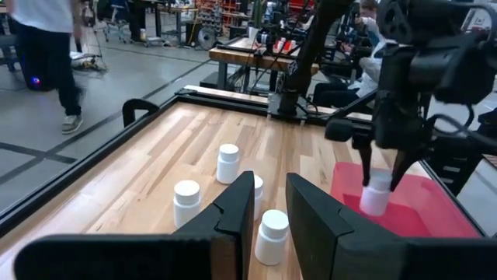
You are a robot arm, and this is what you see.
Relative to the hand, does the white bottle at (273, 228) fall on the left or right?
My answer: right.
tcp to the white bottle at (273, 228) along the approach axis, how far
16.4 cm from the fingertips.
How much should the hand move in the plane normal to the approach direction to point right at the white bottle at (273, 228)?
Go 1.9 cm right and 15.5 cm down.
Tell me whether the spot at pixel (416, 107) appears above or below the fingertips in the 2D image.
The spot at pixel (416, 107) appears above the fingertips in the 2D image.
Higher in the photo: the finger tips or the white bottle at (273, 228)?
The finger tips are higher in the photo.
